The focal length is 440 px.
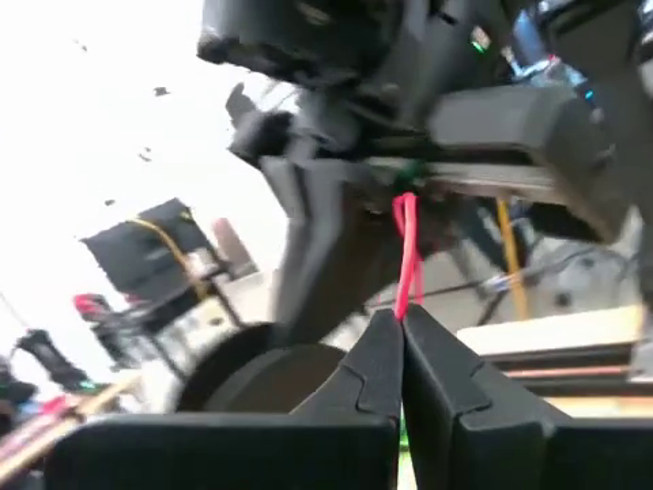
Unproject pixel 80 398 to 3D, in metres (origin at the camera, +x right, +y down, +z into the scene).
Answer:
(-1.185, 0.744, 2.219)

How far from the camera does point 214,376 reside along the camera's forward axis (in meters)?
0.157

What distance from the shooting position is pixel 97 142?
338.0 centimetres

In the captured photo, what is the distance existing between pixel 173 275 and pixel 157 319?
0.271 m

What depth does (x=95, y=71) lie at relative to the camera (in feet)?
11.109

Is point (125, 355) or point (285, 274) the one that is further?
point (125, 355)

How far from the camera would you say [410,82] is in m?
0.145

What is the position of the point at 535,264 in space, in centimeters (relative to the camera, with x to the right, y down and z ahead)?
(122.4, 11.5, 248.3)

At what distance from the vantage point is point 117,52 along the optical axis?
11.376 ft

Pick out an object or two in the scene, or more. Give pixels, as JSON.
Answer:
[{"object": "red cord", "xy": [403, 294]}]

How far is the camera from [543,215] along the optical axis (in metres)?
0.130

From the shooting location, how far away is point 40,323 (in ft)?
9.903

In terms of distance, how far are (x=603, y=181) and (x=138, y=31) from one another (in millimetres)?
4102

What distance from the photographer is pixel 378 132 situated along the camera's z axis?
0.150 meters

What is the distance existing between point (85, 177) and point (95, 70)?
0.806 metres

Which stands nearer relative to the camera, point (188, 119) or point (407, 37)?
point (407, 37)

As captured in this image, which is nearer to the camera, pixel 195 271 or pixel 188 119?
pixel 195 271

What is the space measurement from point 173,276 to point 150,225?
328mm
